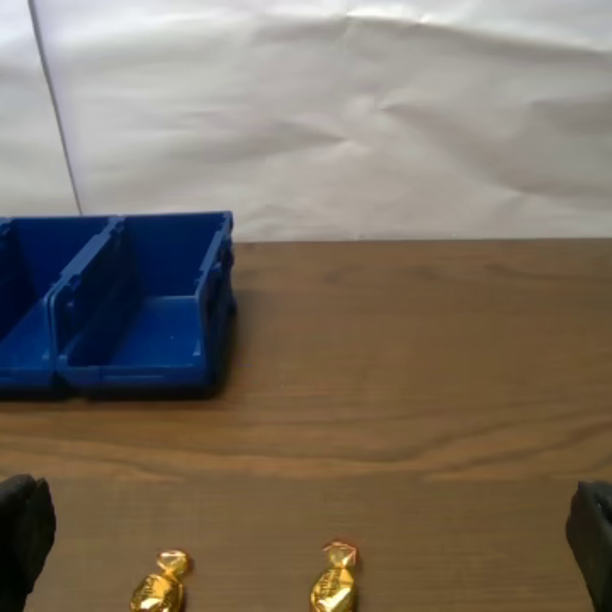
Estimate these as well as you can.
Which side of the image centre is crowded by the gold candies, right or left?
Left.
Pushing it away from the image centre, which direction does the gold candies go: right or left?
Left.
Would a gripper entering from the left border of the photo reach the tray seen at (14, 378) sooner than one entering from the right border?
Yes.
